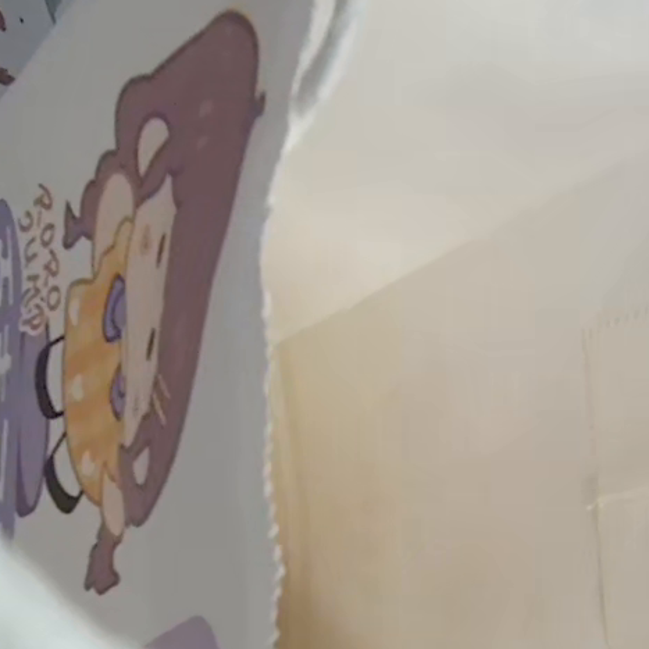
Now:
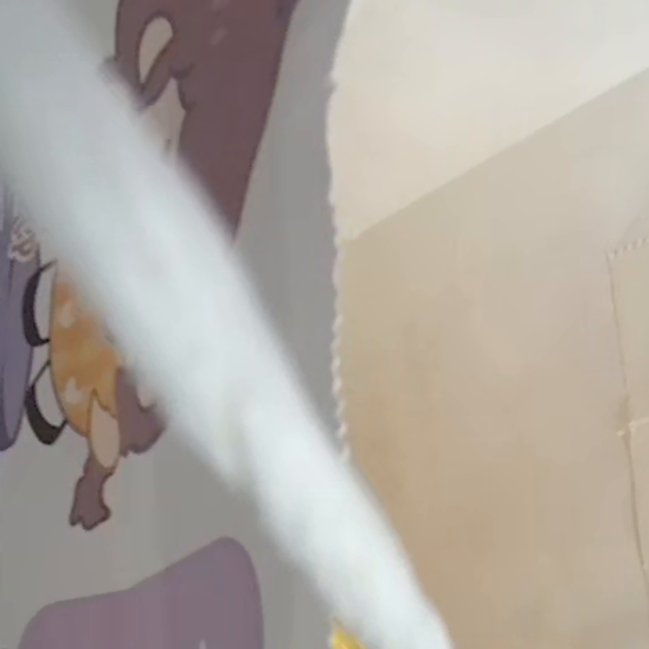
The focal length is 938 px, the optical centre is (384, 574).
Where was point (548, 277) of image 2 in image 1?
[526, 358]
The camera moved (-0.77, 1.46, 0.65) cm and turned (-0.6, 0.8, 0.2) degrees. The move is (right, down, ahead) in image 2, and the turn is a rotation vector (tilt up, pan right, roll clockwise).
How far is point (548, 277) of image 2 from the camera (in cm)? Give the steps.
Same point in image 1: (526, 358)
Lens distortion: small, but non-square pixels can throw off triangulation
Depth by eye ≈ 22.7 cm
